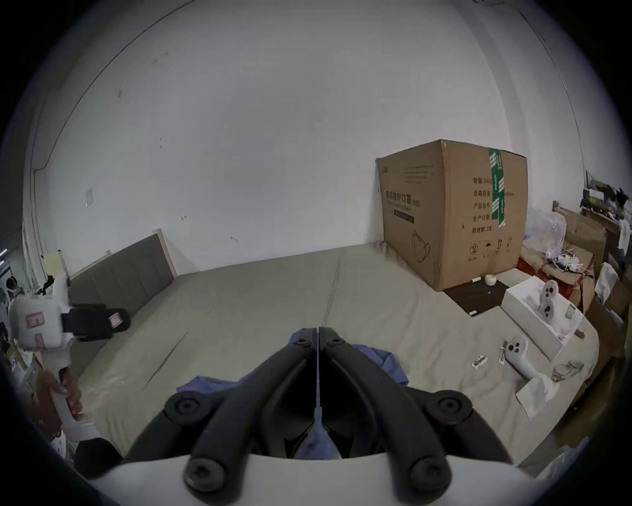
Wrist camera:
the spot at x=276, y=138 camera range (cm): 90.2
d(the spot at x=368, y=308, the spot at x=405, y=381) (cm): 28.0
closer to camera (the spot at x=316, y=124 vs the spot at x=464, y=184): spot at x=464, y=184
